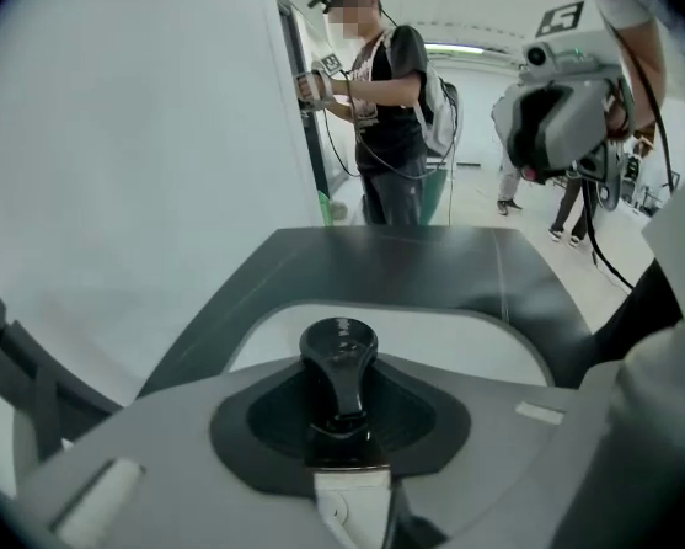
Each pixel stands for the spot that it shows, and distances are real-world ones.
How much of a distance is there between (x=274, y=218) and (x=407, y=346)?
36.6cm

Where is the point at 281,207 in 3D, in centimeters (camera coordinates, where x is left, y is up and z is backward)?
(14.6, 16.0, -41.3)

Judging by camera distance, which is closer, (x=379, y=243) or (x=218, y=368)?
(x=218, y=368)

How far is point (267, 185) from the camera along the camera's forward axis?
35.7 centimetres

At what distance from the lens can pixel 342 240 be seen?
12.36 inches

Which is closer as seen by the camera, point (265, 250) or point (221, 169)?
point (221, 169)

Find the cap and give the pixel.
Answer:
(340, 356)

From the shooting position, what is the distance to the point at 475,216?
175.0 centimetres

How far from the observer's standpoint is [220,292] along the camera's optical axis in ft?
0.83

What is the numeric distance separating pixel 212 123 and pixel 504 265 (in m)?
0.48

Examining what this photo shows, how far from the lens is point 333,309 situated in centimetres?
21.3

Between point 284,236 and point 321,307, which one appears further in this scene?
point 284,236

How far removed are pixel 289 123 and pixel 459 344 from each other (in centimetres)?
58.4

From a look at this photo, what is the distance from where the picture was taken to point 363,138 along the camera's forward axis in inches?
23.09

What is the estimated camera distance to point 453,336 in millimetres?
170

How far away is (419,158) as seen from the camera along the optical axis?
59.1 centimetres

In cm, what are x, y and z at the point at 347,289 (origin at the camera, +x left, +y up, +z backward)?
(-0.6, -1.9, -22.7)

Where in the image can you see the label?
(353, 511)

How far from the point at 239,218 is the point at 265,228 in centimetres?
7.2
